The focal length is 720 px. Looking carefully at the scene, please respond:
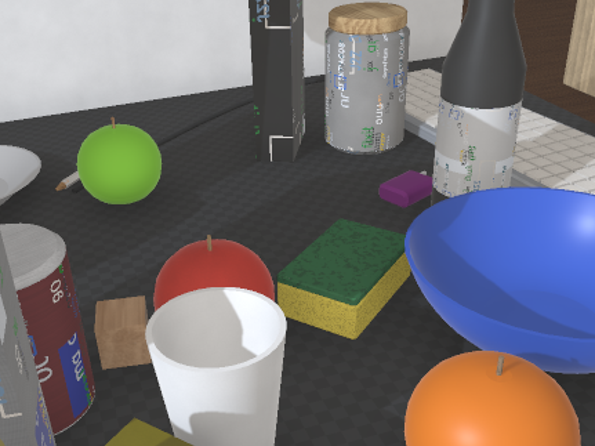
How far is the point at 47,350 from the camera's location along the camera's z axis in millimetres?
381

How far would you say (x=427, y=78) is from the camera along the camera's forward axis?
3.021 feet

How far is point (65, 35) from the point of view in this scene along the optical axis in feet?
2.817

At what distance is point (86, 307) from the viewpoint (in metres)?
0.524

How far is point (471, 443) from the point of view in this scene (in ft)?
1.062

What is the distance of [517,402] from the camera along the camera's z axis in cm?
32.8

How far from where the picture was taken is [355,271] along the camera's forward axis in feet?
1.634

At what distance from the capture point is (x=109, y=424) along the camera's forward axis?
417mm

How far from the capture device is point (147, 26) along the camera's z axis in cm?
89.0
